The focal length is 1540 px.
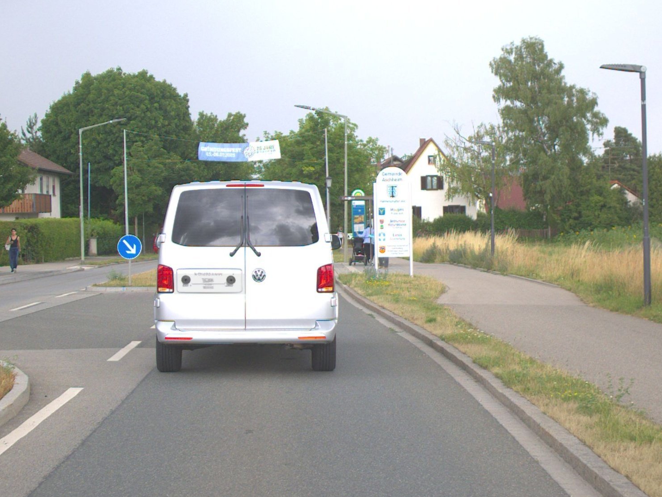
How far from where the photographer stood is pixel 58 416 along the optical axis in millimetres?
12326

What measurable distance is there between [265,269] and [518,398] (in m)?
3.17

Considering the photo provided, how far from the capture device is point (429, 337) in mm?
20994

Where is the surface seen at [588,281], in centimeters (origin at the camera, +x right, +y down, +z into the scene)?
(595, 76, 3568)

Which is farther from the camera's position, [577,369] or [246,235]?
[577,369]

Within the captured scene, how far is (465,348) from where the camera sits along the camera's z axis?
18.1 metres

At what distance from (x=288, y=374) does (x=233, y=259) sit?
5.09 ft

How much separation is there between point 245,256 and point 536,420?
411cm

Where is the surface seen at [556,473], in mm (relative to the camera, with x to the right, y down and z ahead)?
(1396, 1381, 9547)

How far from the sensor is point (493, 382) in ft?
47.9

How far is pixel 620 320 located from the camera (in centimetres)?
2426

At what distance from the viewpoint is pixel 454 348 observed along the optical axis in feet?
59.9

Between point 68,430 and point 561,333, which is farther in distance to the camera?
point 561,333

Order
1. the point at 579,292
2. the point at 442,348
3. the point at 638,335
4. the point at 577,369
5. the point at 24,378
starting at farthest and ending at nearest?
the point at 579,292, the point at 638,335, the point at 442,348, the point at 577,369, the point at 24,378

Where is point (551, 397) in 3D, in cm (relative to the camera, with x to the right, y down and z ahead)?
(179, 121, 1257)

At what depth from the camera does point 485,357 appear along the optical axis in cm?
1648

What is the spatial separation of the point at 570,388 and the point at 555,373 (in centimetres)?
160

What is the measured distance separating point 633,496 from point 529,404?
4.25 m

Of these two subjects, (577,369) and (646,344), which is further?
(646,344)

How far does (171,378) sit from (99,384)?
881 millimetres

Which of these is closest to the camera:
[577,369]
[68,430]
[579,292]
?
[68,430]

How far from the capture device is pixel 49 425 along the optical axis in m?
11.7

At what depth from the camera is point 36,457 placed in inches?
401
